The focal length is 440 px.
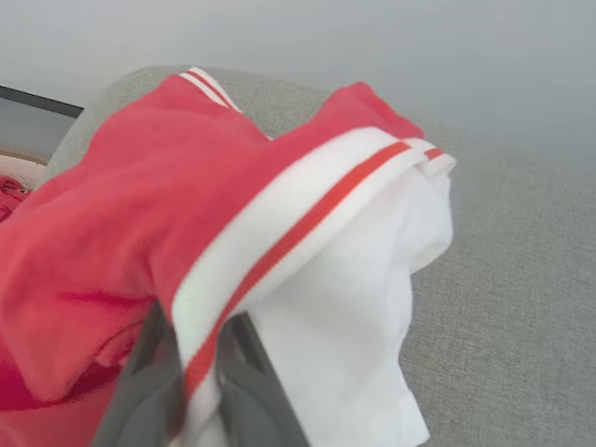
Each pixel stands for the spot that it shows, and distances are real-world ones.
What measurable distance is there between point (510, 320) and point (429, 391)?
0.239 feet

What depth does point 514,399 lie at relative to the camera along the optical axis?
0.905 ft

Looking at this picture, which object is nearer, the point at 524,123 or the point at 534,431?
the point at 534,431

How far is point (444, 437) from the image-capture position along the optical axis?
0.259 metres

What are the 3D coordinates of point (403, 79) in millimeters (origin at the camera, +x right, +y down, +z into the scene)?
(104, -146, 484)

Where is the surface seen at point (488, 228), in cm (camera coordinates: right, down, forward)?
(12.7, 0.4, 33.4)

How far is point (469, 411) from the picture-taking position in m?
0.268

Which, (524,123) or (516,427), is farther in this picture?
(524,123)

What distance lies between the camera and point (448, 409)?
0.266 meters

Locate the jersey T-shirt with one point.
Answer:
(62, 281)

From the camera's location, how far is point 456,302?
0.300 meters

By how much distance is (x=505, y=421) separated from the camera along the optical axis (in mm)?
269

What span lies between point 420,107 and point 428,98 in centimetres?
1.3

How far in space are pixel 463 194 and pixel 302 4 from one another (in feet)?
0.770

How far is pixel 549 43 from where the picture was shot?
0.416 meters

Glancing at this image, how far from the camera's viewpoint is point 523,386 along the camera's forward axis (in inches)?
11.02

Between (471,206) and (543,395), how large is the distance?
0.420 ft
